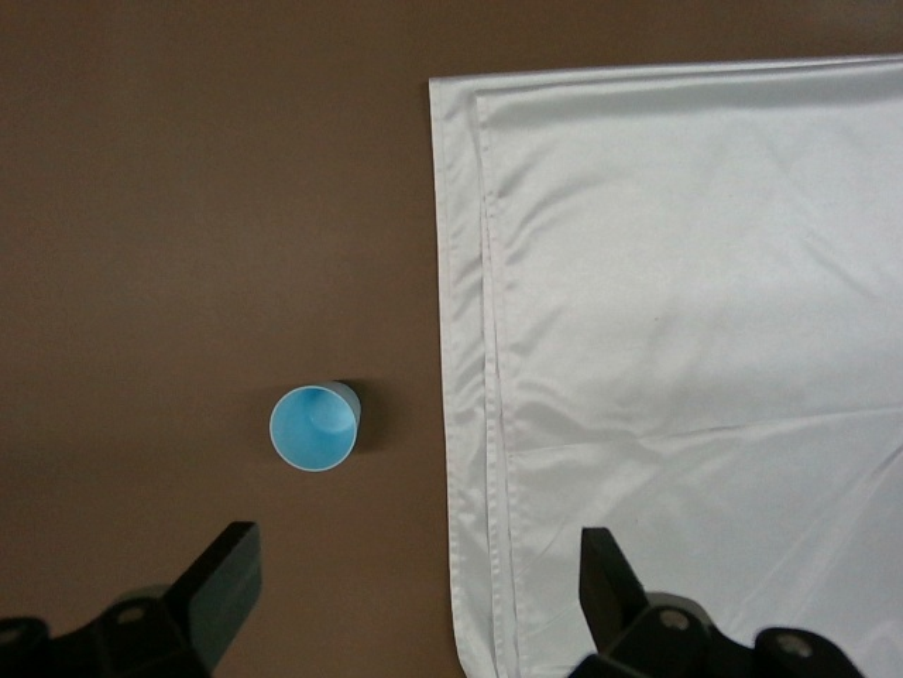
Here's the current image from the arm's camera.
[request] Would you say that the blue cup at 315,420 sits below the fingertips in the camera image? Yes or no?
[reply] no
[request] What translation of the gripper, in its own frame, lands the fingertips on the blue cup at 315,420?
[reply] left by 0.134 metres; down by 0.049 metres; forward by 0.392 metres
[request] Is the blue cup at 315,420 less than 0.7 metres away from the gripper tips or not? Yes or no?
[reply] yes
